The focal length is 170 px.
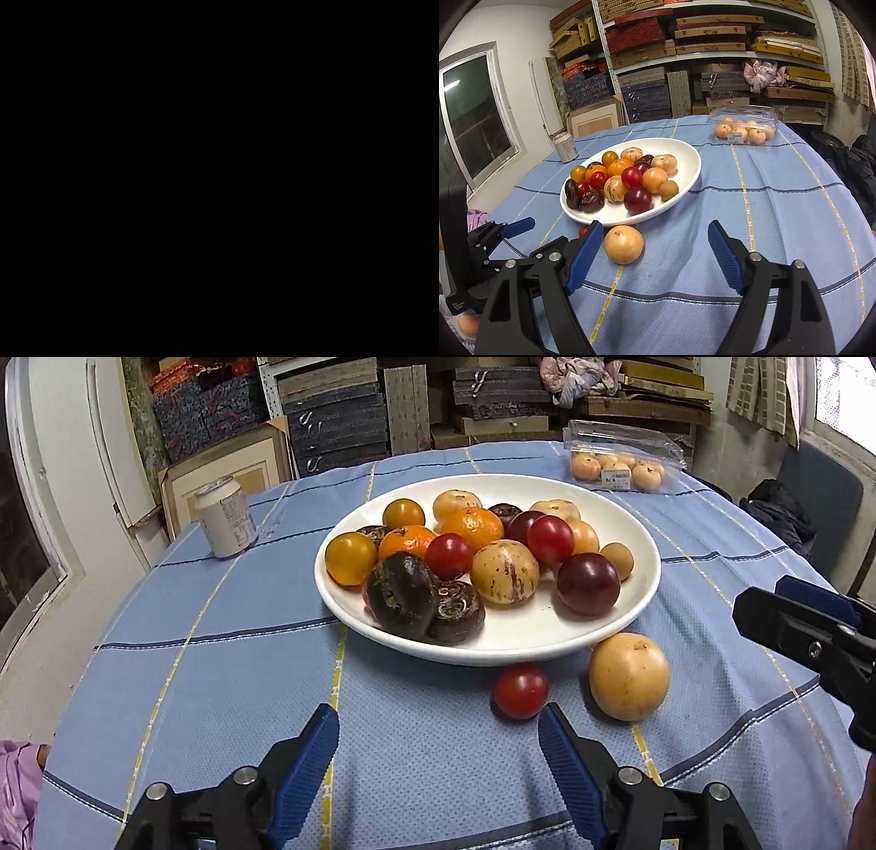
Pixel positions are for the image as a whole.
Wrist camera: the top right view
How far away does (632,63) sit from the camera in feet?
3.56

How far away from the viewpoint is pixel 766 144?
32.7 centimetres

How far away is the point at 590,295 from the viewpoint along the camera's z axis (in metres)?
0.15

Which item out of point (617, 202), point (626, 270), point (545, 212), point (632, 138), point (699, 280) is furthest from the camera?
point (632, 138)

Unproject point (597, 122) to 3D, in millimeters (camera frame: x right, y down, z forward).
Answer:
(-507, -508, 1359)

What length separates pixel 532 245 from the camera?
0.22 m

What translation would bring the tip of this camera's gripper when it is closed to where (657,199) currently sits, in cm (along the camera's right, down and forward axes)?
(0.3, -0.7, 11.8)

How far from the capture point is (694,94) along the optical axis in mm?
1288

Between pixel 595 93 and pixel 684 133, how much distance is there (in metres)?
1.30

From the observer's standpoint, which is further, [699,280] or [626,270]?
[626,270]

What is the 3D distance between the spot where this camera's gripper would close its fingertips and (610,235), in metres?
0.07

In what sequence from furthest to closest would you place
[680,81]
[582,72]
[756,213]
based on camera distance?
[582,72]
[680,81]
[756,213]

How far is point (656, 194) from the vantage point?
0.839 feet

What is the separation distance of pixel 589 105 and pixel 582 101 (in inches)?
8.46

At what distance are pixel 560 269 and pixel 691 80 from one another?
144.7 cm

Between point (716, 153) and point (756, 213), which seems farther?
point (716, 153)

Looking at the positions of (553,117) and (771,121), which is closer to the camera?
(771,121)

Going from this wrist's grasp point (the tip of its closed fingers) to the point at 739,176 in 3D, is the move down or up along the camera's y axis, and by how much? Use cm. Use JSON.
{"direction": "up", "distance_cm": 4.2}

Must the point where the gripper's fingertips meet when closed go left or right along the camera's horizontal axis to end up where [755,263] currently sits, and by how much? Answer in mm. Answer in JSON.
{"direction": "right", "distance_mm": 47}

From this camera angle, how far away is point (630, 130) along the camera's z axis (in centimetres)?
58.5

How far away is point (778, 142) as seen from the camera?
0.32 meters

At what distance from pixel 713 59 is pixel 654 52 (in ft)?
1.51

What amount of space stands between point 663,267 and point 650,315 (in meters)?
0.06

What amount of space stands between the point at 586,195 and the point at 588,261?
0.19m

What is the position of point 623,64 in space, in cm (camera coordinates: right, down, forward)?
(-25.0, -92.7, 110.7)

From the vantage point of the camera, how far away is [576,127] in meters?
1.43

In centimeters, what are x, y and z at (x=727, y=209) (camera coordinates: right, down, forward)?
(10.0, 4.1, 21.2)
